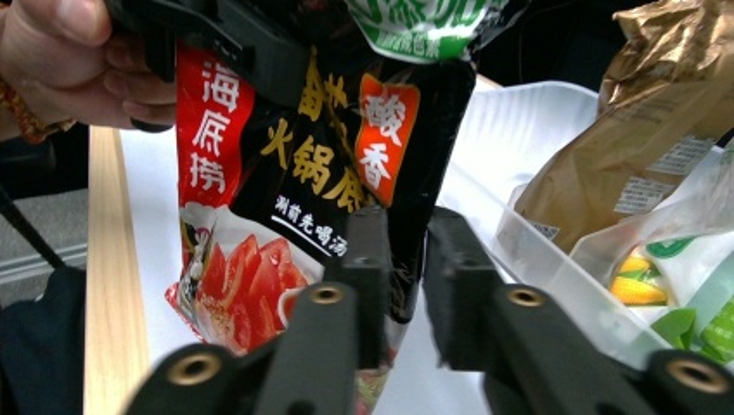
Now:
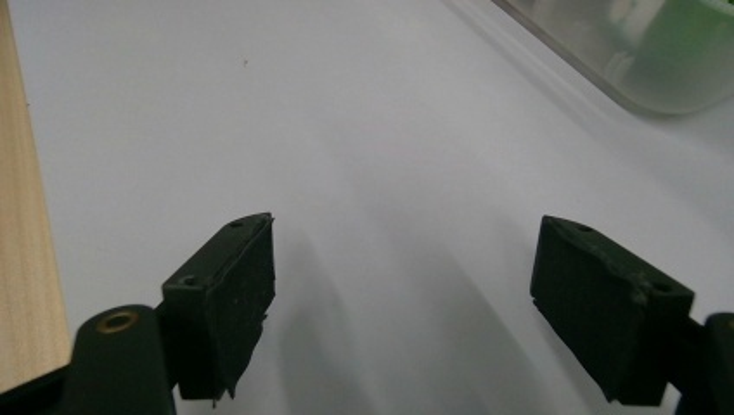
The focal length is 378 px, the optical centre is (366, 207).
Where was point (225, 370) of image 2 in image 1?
on the gripper
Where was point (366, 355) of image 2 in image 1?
out of view
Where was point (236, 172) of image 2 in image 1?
out of view
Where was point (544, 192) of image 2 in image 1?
out of view
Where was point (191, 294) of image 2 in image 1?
on the gripper
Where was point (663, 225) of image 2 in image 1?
out of view
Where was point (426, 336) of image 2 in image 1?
out of view
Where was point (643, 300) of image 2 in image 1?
on the gripper
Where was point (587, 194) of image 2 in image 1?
out of view
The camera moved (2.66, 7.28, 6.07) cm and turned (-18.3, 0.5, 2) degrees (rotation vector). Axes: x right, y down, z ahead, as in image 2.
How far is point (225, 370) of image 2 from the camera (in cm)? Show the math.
Same point in image 1: it moves with the camera, so can't triangulate
Depth by eye ≈ 6.5 cm
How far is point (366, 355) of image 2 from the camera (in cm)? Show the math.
Same point in image 1: out of view, so can't triangulate
Depth by eye ≈ 10.6 cm
